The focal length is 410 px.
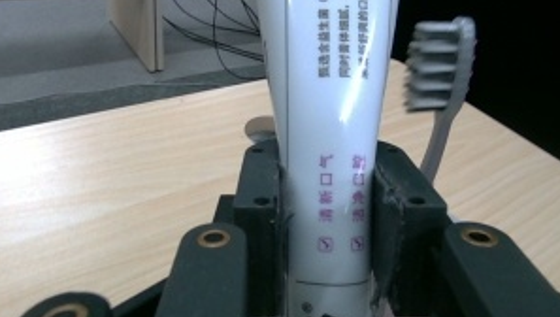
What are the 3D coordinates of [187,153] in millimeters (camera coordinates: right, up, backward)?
(-76, 4, -338)

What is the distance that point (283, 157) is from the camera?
0.094 m

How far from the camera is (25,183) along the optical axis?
11.26 inches

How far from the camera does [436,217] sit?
0.248ft

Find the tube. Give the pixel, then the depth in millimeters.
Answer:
[329, 116], 89 millimeters

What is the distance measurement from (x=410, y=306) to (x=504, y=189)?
330mm

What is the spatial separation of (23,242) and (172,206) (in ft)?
0.298

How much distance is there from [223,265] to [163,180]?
0.843ft

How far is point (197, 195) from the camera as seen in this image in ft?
0.999

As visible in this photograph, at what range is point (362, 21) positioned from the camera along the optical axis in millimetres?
86

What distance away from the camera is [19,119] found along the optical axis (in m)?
1.303

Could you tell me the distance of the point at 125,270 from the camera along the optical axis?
0.248 m

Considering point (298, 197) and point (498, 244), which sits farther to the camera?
point (298, 197)

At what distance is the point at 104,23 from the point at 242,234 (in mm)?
2120

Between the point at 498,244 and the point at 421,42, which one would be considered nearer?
the point at 498,244

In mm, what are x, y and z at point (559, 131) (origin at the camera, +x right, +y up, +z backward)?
(585, 57, -839)

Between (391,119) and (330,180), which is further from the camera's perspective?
(391,119)

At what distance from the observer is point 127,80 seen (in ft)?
5.188
